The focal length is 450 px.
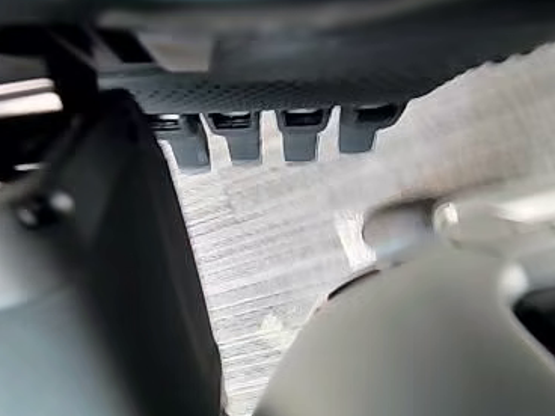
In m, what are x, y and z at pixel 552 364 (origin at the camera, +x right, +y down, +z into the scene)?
(0.055, 0.031, 0.091)

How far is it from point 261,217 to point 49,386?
56.7cm

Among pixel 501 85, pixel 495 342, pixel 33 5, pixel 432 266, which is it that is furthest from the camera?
pixel 501 85

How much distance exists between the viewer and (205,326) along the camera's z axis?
0.247 feet

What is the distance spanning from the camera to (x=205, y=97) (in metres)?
0.076

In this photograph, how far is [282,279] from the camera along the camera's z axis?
62.0cm

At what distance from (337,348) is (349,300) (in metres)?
0.023

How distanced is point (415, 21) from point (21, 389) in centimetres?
6.4

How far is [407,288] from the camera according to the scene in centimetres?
11.8

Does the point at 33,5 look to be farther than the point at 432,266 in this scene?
No

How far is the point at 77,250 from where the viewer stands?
0.051 m

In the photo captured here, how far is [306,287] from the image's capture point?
2.012 ft

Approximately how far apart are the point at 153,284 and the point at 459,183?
55.1cm

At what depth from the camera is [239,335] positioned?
643mm

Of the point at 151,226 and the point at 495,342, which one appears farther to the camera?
the point at 495,342

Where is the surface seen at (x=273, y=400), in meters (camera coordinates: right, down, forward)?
(-0.001, 0.039, 0.092)

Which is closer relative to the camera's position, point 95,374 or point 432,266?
point 95,374

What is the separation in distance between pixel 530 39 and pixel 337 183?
0.533m

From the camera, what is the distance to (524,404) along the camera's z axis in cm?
8.0

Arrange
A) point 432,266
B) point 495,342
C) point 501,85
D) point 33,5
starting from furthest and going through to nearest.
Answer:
point 501,85 > point 432,266 > point 495,342 > point 33,5

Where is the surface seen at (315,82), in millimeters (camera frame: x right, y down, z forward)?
(6, -20, 72)

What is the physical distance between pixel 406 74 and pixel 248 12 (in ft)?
0.095

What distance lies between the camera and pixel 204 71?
66mm
